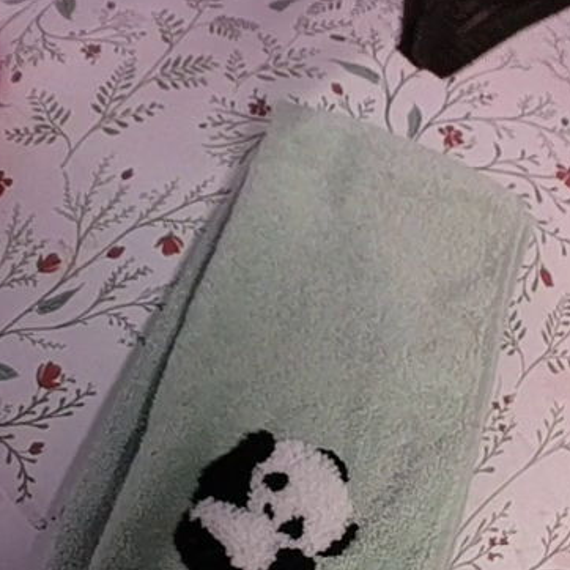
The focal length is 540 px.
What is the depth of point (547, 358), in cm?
22.3
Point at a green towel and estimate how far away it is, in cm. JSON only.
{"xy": [331, 320], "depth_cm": 20.6}
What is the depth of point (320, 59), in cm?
27.9
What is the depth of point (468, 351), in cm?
20.7
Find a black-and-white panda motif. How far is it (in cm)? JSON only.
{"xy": [271, 510], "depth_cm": 18.2}
